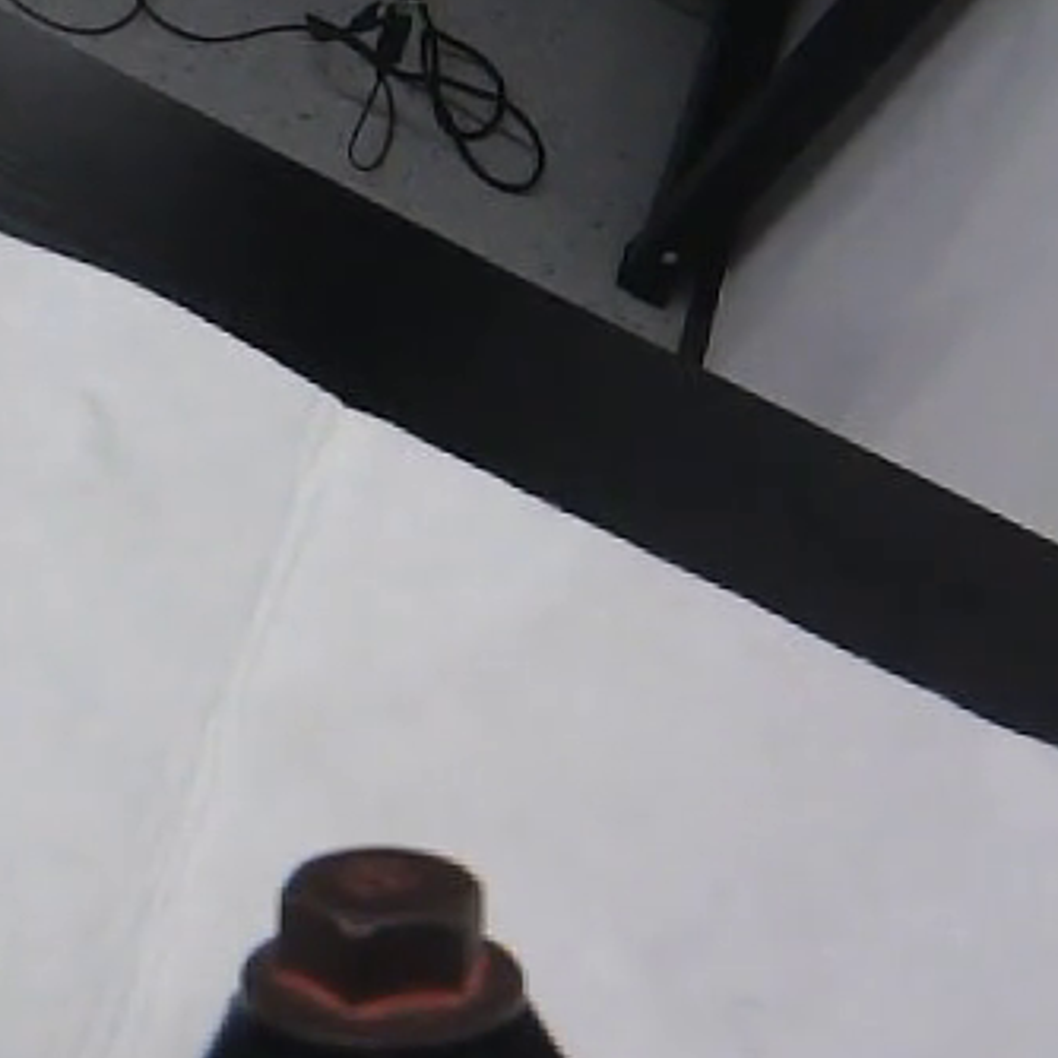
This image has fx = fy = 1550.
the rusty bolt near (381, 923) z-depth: 0.11 m
